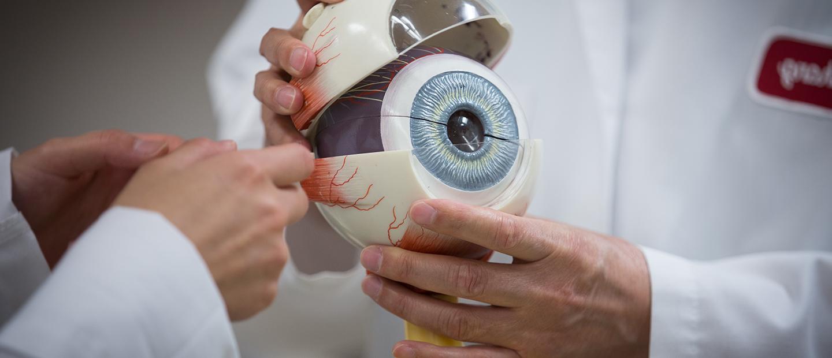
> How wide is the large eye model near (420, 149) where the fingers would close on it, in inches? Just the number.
4.7
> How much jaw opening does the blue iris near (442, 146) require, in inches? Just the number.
2.2
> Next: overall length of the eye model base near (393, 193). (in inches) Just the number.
4.6
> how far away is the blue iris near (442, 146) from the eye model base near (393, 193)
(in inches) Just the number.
1.4
